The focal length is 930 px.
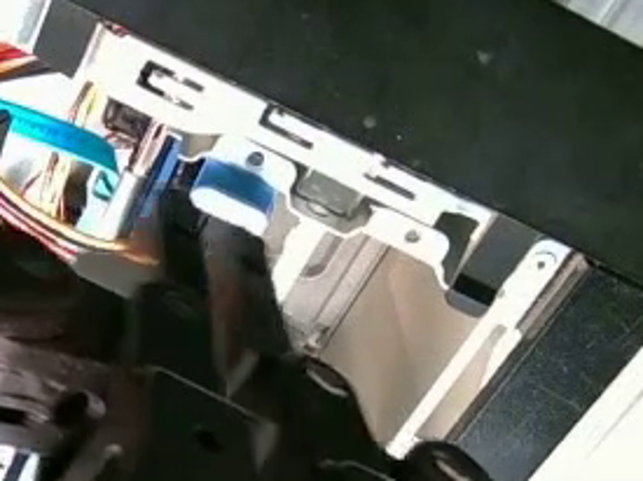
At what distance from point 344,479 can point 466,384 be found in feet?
0.348

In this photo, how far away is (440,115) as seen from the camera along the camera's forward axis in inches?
6.85

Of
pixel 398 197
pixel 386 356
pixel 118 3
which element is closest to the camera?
pixel 118 3

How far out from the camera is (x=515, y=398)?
0.197 meters

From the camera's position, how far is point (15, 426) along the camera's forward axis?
0.104 metres

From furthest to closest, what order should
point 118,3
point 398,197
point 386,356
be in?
point 386,356, point 398,197, point 118,3

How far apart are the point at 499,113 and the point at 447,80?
0.011 metres

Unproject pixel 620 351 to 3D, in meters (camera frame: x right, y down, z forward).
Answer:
(0.058, 0.022, 0.193)

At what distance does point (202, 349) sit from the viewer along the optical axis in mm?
113

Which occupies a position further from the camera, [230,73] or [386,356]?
[386,356]

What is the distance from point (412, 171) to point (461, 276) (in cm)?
2.6

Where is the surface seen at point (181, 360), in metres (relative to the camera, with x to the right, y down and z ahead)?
(-0.017, 0.014, 0.108)

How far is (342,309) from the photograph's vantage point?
381 mm

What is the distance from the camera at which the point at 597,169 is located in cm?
18.0

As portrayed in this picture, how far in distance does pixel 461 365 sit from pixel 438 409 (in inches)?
0.46

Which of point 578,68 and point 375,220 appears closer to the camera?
point 578,68

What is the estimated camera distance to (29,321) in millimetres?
101

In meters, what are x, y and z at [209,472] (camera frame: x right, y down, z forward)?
(-0.011, 0.022, 0.086)

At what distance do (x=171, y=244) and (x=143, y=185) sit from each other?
0.197 ft

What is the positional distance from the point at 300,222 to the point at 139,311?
9.1cm

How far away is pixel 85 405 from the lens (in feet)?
0.356

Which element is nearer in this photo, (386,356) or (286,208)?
(286,208)

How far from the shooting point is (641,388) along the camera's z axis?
1.337 ft
